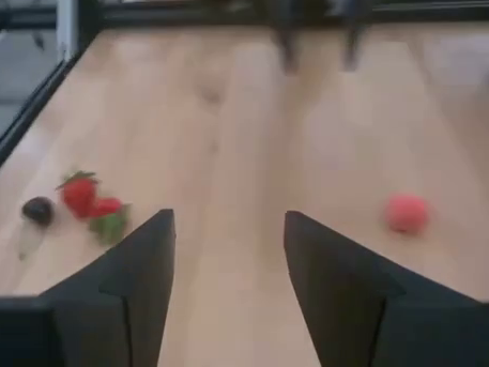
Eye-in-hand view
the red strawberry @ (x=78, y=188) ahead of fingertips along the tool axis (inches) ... 7.4
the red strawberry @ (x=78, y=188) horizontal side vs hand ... left
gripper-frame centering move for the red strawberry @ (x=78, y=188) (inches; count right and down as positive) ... (-4.7, 2.6)
